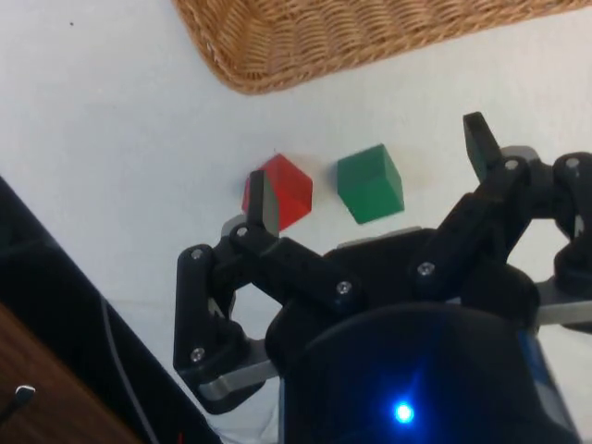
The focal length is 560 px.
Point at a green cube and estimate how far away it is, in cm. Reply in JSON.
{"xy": [368, 179], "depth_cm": 51.3}
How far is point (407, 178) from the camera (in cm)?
57.1
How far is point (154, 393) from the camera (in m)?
1.26
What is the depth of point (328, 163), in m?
0.56
